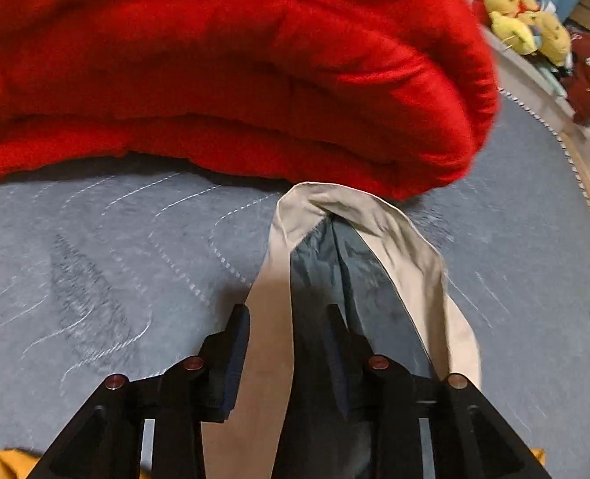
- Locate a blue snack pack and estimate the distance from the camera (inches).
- There isn't a blue snack pack in this view.
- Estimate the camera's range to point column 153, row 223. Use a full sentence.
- The estimated depth of point column 153, row 223 from the camera is 7.8 inches.
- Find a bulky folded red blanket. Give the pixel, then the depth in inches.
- column 199, row 51, 3.8 inches
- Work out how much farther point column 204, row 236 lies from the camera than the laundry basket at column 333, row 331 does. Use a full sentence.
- I don't see the laundry basket anywhere in the frame.
